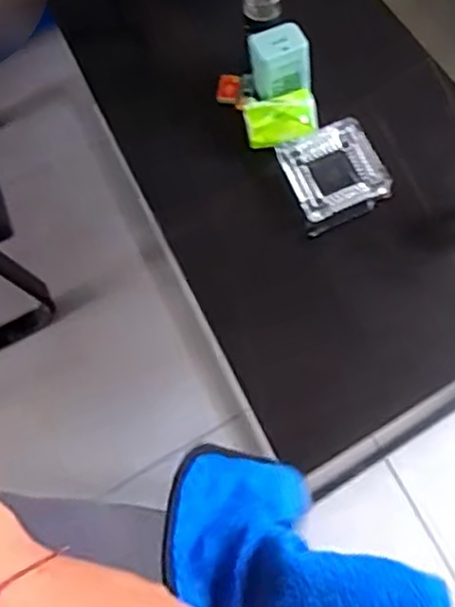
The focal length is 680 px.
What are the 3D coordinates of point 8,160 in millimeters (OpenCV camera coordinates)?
(-551, -377, 1801)

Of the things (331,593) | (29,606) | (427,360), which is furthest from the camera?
(427,360)

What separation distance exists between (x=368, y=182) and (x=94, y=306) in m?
0.745

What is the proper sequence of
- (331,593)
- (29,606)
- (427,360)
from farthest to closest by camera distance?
(427,360), (331,593), (29,606)

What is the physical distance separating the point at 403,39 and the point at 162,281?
0.748 metres

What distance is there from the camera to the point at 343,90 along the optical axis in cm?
114.1

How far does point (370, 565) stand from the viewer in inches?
15.89

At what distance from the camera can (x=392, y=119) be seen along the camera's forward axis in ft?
3.710

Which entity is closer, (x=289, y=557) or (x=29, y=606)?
(x=29, y=606)

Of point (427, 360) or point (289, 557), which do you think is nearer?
point (289, 557)

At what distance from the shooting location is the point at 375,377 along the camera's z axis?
1042 mm

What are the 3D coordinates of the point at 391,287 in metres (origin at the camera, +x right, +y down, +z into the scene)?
(0.264, -0.028, 1.074)

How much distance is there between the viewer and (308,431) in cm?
103.9

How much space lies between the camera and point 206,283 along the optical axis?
3.857ft

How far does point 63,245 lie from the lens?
168.2cm

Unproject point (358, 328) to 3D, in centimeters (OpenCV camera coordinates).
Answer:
(20.8, 3.4, 107.0)

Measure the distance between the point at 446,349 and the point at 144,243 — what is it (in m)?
0.796

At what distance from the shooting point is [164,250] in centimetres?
156.1

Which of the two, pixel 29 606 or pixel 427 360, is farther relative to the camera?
pixel 427 360

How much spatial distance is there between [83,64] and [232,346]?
0.912 meters

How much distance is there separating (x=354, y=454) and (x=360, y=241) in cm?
44.1

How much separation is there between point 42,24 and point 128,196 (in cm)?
63.1

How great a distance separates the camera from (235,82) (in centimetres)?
123.2
